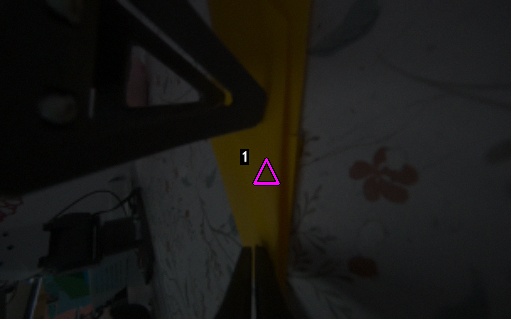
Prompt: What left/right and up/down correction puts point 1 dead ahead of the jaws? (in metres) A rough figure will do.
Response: It needs 0.01 meters to the right and 0.04 meters up.

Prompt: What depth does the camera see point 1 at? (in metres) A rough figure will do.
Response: I'd say 0.09 meters.

